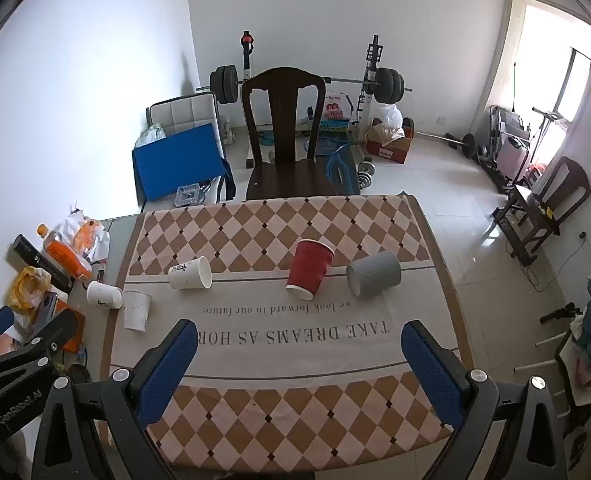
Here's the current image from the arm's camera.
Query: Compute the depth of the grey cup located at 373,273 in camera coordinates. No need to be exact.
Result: 487 mm
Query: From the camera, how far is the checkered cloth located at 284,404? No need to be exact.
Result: 399 mm
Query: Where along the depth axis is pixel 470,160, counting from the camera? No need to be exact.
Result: 2202 mm
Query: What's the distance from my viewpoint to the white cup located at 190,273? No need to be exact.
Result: 502 mm
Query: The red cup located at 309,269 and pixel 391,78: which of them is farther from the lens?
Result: pixel 391,78
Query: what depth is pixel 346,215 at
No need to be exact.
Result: 682 mm
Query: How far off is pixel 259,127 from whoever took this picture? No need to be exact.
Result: 2141 mm
